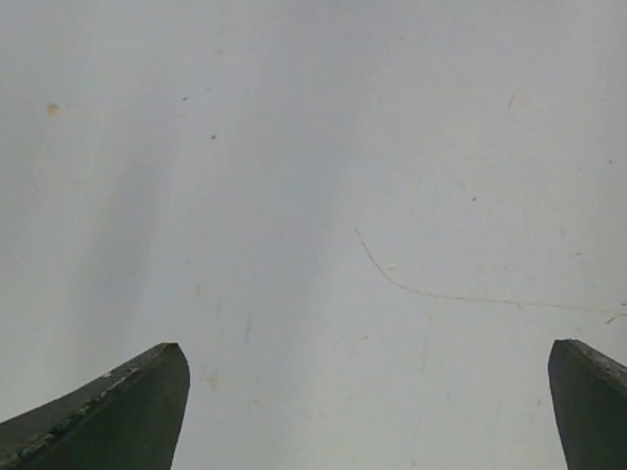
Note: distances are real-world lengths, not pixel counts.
Find the distance between the spot at <334, 36> and the spot at <23, 298>. No need to be exact.
Answer:
22 cm.
I need to know: is the spot at <23, 298> over 10 cm from the camera? Answer yes or no.
Answer:
Yes.
How far is the spot at <238, 141> from where the picture was taken? No need to be exact.
Answer:
36 cm.
